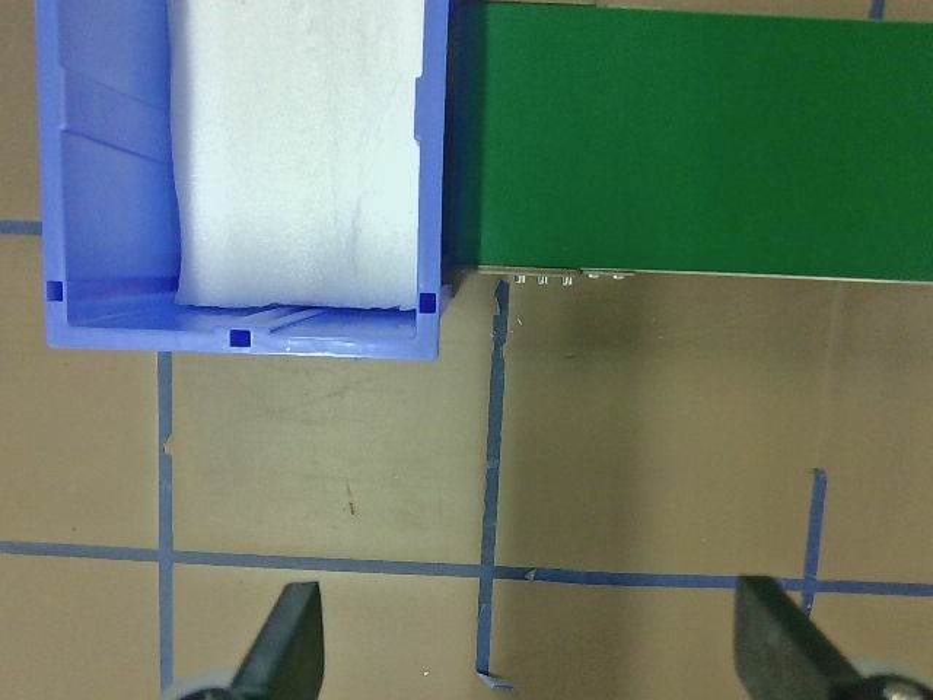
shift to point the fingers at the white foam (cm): left by 12.6; up by 15.7
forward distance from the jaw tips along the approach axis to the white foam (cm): 29.1
